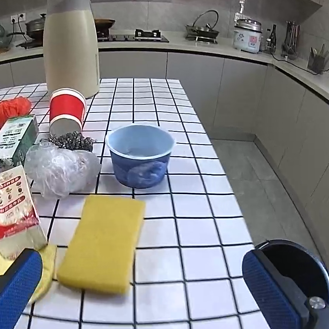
The green-and-white box at 12,140 has a depth from the camera of 11.8 in.
As far as I can tell, the tall beige thermos jug at 72,45 is 16.8 in from the camera.
The estimated depth of the steel scourer at 72,142 from the camera is 11.9 in.
From the camera's viewpoint, the farther of the orange-red plastic bag at 8,113 and pixel 173,230 is the orange-red plastic bag at 8,113.
